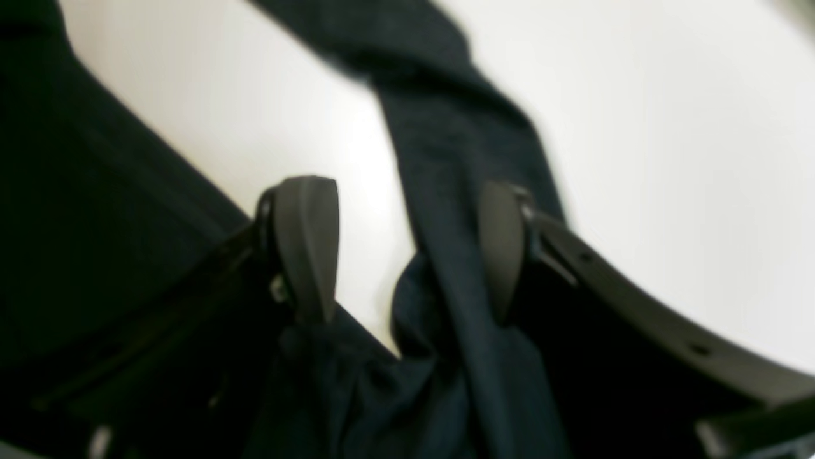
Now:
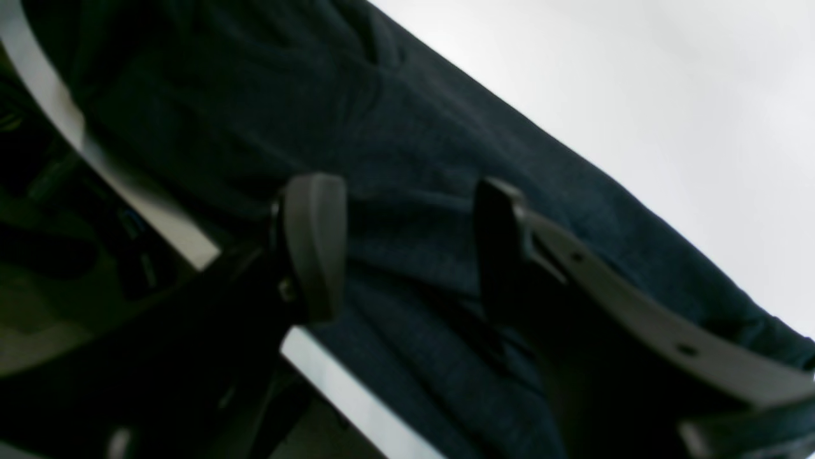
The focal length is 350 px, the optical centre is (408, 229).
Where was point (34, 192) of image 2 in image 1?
out of view
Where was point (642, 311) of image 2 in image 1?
on the gripper
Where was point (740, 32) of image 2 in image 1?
[659, 245]
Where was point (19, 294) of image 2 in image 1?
out of view
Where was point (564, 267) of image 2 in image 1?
on the gripper
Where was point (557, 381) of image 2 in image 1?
on the gripper
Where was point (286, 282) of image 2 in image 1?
on the gripper
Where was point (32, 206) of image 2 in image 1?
out of view
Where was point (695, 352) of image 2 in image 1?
on the gripper
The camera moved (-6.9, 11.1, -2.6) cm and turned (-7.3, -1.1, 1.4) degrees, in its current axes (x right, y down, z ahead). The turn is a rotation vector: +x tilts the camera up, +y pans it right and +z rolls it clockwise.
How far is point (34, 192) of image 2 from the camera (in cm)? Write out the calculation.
Match in image 1: out of view, so can't triangulate
Depth by eye ~ 86.8 cm
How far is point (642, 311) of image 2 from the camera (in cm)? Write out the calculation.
Match in image 1: it moves with the camera, so can't triangulate
Depth by eye ~ 6.1 cm
